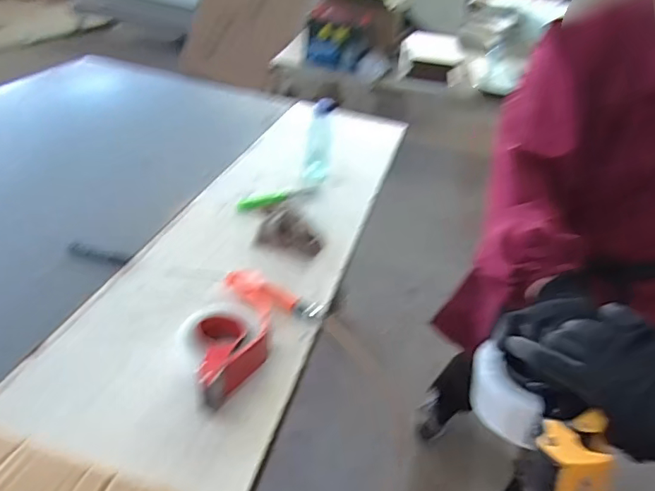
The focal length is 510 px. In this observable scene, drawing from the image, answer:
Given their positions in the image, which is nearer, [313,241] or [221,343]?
[221,343]

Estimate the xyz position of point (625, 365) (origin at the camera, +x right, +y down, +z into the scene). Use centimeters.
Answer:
(22.7, 9.1, 38.7)

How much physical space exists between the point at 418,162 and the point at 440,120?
9.82 inches

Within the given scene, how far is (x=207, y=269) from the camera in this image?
1008 millimetres

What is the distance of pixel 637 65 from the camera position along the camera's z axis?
71.8cm

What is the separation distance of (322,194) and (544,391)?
917mm

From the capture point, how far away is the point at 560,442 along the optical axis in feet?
1.255

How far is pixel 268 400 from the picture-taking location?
29.50 inches

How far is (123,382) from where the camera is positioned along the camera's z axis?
0.789 meters

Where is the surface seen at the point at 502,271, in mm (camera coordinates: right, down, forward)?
(218, 33, 631)

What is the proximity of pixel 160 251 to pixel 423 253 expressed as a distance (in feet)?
4.654

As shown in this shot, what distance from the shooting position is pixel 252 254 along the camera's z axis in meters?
1.058

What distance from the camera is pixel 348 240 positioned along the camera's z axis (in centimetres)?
113.5

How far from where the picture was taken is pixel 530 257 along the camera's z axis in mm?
599

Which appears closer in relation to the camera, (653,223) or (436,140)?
(653,223)

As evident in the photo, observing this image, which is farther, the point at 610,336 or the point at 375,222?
the point at 375,222

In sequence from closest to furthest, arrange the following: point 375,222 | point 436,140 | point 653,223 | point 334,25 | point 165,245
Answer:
point 653,223, point 165,245, point 375,222, point 436,140, point 334,25

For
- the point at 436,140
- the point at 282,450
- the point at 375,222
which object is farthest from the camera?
the point at 436,140

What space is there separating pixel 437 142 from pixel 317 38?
908mm

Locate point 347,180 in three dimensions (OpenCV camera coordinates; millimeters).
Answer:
(54, -176, 1369)

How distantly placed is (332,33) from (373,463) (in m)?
2.149

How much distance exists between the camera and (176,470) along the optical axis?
65.5 centimetres

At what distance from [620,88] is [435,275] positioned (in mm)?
1540
